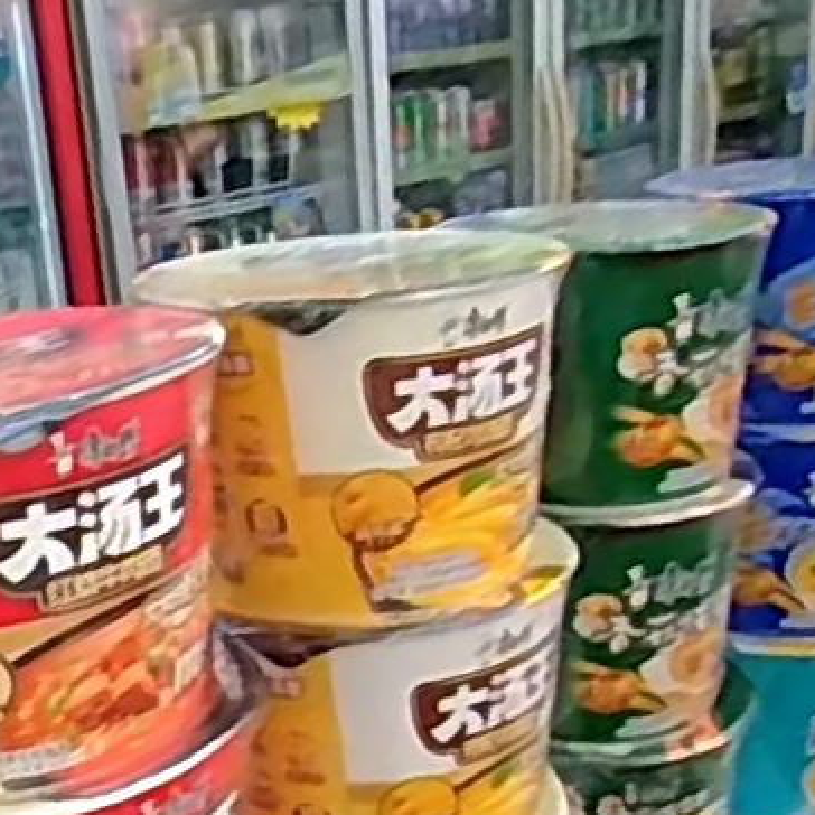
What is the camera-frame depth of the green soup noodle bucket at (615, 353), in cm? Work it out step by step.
Opposite edges: (455, 221), (774, 221)
Physical size parallel to the image plane ≈ 12.8 cm
Size in the image = 774 - 455 = 319 px
Focal length ≈ 1460 px
Distance from the camera = focal length × physical size / size in the image = 1460 × 12.8 / 319 = 58.6 cm
